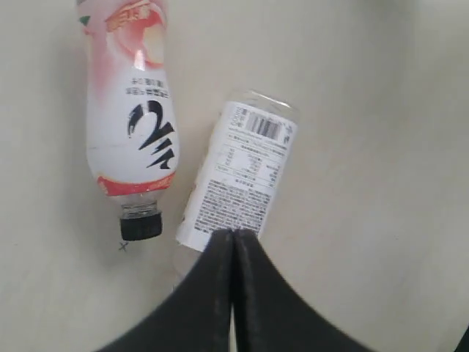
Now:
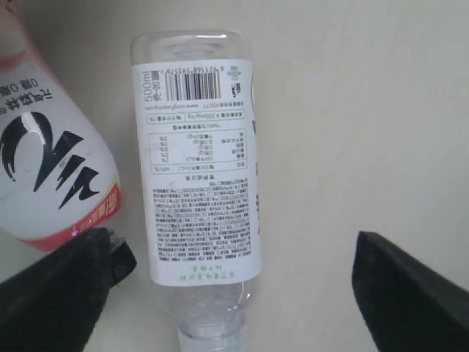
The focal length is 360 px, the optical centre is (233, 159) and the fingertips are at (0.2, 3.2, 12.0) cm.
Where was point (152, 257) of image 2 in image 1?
[187, 225]
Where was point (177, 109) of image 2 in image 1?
[248, 136]
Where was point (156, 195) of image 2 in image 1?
[211, 184]
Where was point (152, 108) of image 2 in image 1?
[233, 130]
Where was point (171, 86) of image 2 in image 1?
[251, 121]
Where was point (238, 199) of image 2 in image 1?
[261, 206]
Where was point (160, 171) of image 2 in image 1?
[221, 169]
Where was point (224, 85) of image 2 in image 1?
[281, 134]
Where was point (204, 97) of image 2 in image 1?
[267, 135]
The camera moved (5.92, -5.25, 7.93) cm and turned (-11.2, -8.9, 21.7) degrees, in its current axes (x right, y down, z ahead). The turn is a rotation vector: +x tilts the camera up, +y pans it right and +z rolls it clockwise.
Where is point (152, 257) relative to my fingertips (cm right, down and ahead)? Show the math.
Match in image 1: (187, 225)
Lens distortion: small
With the camera's turn undone = (187, 225) rotated by (11.2, 8.9, -21.7) degrees = (256, 157)
Parallax in x = 256 - 152 = 104 px
Pixels from centre = 256 - 233 = 23 px
Depth = (focal length * move right - pixels from centre * move ahead) / parallax = (360 * 5.92 - 23 * 7.93) / 104 = (2131.2 - 182.39) / 104 = 1948.81 / 104 = 18.7 cm
Right of the camera = (x - centre x) * depth / focal length = (152 - 233) * 18.7 / 360 = -4.2 cm
Down from the camera = (y - centre y) * depth / focal length = (257 - 159) * 18.7 / 360 = 5.1 cm
From the fingertips = (right, down, depth) - fingertips = (-4.2, 5.1, 18.7) - (0.2, 3.2, 12.0) = (-4.4, 1.9, 6.7) cm
Is that point where the fingertips would close? no
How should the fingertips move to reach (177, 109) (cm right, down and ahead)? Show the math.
Match in image 1: (248, 136)
Lens distortion: small
With the camera's turn undone = (248, 136) rotated by (11.2, 8.9, -21.7) degrees = (281, 49)
Parallax in x = 281 - 177 = 104 px
Pixels from centre = 281 - 233 = 48 px
Depth = (focal length * move right - pixels from centre * move ahead) / parallax = (360 * 5.92 - 48 * 7.93) / 104 = (2131.2 - 380.64) / 104 = 1750.56 / 104 = 16.8 cm
Right of the camera = (x - centre x) * depth / focal length = (177 - 233) * 16.8 / 360 = -2.6 cm
Down from the camera = (y - centre y) * depth / focal length = (109 - 159) * 16.8 / 360 = -2.3 cm
From the fingertips = (right, down, depth) - fingertips = (-2.6, -2.3, 16.8) - (0.2, 3.2, 12.0) = (-2.8, -5.5, 4.8) cm
Is that point where the fingertips would close? no
